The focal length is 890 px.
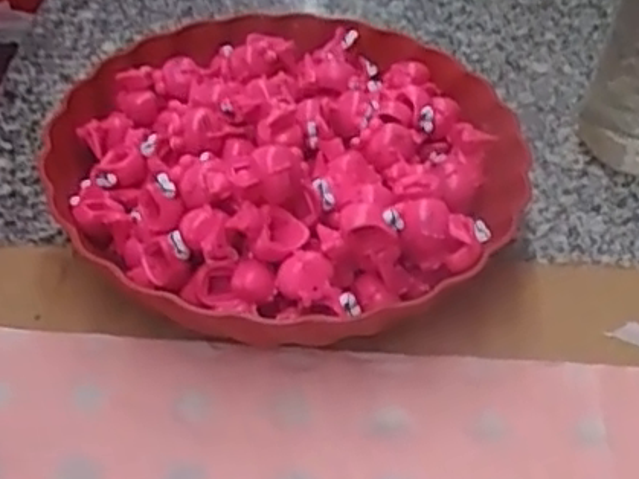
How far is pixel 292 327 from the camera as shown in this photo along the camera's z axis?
377mm

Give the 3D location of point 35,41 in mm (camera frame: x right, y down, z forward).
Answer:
(-165, -114, 529)

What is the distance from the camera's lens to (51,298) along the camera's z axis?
0.42 metres

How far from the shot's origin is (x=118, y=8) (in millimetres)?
563

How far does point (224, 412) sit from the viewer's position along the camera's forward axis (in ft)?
1.30

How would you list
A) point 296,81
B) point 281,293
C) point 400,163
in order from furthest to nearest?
point 296,81 → point 400,163 → point 281,293

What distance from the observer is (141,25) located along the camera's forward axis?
56.5 cm

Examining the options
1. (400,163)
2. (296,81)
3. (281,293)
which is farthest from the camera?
(296,81)

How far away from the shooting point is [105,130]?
450 millimetres

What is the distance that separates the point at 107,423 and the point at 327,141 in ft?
0.57

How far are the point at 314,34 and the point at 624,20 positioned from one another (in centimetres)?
17.4

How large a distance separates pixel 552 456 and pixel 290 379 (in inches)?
4.84

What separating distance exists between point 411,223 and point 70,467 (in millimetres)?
180

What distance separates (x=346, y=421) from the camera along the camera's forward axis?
0.40m

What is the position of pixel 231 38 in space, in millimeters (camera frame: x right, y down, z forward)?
(-50, -113, 512)

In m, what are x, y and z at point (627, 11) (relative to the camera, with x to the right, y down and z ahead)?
(0.171, -0.126, 0.497)

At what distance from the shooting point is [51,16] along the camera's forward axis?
54.7 cm

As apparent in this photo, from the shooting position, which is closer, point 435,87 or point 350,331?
point 350,331

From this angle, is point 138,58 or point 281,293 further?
point 138,58

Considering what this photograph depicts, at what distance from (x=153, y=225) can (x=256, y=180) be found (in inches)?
2.26

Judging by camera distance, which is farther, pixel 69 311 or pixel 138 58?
pixel 138 58

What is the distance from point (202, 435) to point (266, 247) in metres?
0.09

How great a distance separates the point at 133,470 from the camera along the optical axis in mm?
376
